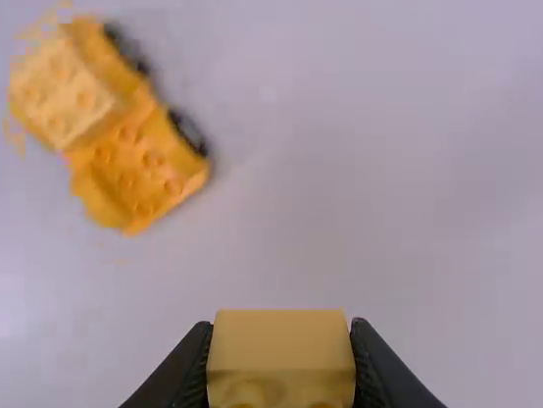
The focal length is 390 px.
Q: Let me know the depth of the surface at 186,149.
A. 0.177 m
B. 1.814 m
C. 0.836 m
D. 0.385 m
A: A
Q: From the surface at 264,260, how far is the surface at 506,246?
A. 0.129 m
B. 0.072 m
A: A
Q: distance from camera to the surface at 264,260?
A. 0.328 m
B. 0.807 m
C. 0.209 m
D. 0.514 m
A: C
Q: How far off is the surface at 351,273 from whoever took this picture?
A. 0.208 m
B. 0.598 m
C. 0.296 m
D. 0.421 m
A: A
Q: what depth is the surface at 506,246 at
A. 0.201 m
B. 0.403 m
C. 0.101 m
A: A
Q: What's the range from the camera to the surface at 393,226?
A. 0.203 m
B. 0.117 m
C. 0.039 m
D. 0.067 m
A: A
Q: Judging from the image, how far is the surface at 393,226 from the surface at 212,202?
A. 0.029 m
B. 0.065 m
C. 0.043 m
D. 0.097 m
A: D
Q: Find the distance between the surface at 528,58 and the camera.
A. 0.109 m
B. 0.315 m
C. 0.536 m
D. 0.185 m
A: D
